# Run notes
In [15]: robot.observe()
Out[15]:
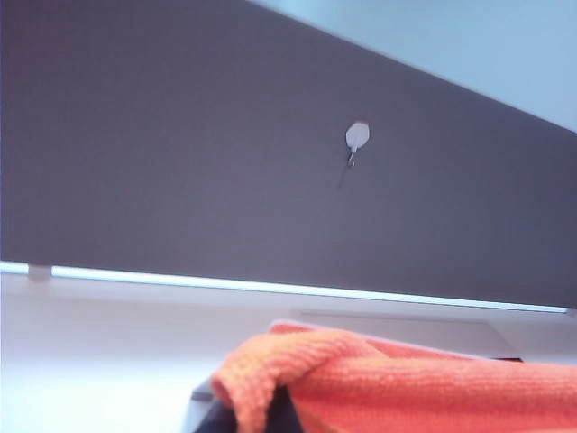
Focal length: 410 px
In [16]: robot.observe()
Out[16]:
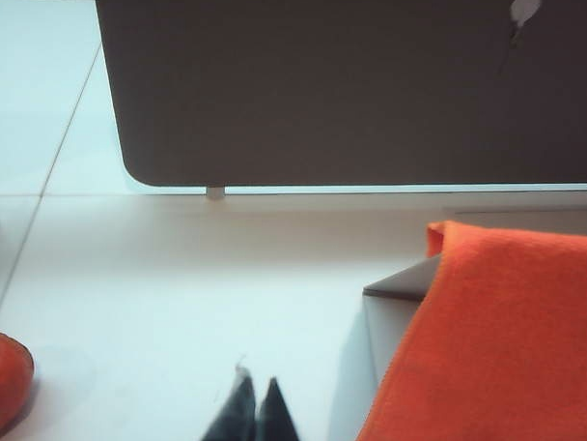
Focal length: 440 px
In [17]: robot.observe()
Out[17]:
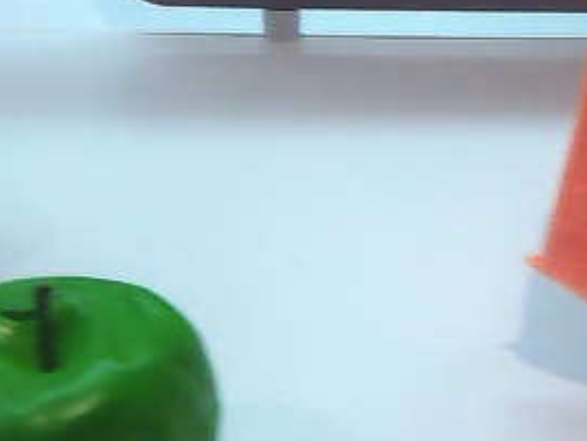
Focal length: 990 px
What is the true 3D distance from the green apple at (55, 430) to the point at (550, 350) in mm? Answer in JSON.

{"result_mm": 194}

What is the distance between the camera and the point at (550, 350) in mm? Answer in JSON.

{"result_mm": 361}

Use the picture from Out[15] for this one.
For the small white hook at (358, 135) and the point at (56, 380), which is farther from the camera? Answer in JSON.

{"result": "small white hook at (358, 135)"}

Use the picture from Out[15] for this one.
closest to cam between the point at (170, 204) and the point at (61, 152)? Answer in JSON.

{"result": "point at (61, 152)"}

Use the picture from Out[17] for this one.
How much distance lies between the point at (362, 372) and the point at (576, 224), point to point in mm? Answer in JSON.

{"result_mm": 96}

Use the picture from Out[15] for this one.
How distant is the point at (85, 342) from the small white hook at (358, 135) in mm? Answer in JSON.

{"result_mm": 369}

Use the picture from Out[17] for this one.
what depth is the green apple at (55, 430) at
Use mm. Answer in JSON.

{"result_mm": 234}

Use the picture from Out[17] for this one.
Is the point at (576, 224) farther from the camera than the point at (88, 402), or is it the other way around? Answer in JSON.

{"result": "point at (576, 224)"}

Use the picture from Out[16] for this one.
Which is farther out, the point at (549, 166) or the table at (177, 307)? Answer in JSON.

{"result": "point at (549, 166)"}

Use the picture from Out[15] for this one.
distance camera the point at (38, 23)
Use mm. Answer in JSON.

{"result_mm": 338}

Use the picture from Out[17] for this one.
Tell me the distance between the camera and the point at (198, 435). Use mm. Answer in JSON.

{"result_mm": 258}

